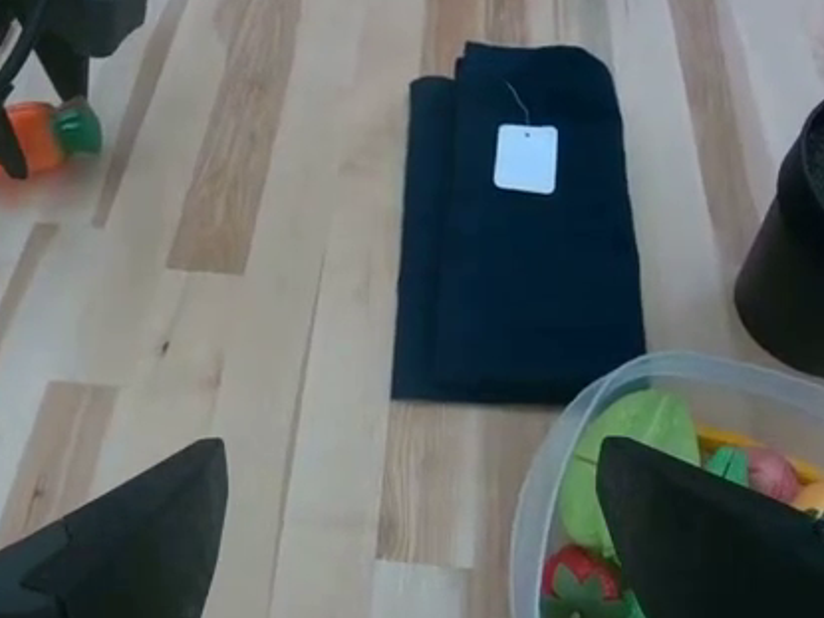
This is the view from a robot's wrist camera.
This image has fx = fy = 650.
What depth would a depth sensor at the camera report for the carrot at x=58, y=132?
38.7 cm
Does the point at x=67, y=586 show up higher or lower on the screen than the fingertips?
Lower
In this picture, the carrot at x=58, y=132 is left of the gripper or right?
Left
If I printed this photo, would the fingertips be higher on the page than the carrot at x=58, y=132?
No
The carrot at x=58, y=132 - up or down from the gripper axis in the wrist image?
Up
